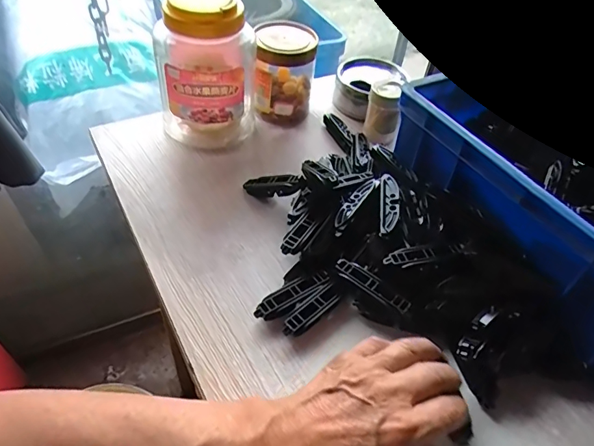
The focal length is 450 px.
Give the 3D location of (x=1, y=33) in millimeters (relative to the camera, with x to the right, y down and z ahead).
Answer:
(-700, -449, 1056)

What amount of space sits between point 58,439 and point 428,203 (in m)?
0.362

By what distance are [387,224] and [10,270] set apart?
36.51 inches

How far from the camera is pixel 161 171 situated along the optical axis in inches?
21.30

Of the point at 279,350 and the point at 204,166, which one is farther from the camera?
the point at 204,166

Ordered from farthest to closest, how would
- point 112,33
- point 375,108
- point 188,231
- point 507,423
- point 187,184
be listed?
1. point 112,33
2. point 375,108
3. point 187,184
4. point 188,231
5. point 507,423

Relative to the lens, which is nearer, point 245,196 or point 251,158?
point 245,196

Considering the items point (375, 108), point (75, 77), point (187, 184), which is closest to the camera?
point (187, 184)

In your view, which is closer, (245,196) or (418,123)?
(418,123)

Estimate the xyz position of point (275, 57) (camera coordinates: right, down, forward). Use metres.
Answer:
(-0.027, -0.208, 0.560)

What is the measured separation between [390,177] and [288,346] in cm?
20.1

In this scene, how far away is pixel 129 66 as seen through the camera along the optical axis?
43.47 inches

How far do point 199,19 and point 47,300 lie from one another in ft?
3.226

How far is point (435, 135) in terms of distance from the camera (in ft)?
1.453

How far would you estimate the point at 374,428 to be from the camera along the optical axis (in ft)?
0.942

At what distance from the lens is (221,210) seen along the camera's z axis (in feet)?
1.665

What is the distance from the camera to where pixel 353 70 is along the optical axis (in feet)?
2.151

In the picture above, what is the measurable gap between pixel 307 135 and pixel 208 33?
19.5 cm

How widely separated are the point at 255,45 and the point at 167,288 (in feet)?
0.968

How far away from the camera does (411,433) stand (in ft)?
0.935

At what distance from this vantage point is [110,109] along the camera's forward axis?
107.5 cm

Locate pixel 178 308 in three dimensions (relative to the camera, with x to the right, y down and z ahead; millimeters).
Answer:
(-108, 78, 406)

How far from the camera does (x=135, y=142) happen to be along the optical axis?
567 mm
